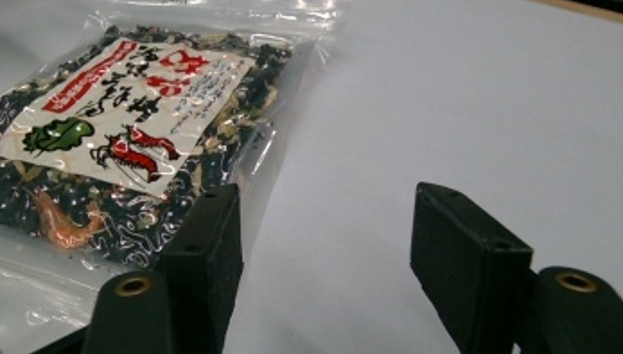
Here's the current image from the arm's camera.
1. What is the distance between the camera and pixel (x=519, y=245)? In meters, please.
0.073 m
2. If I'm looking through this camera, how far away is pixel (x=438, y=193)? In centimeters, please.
9.5 cm
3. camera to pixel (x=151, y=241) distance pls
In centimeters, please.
15.8 cm
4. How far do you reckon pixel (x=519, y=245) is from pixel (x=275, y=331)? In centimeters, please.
10.4 cm
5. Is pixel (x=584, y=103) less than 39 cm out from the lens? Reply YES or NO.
YES
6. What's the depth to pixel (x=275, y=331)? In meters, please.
0.149 m
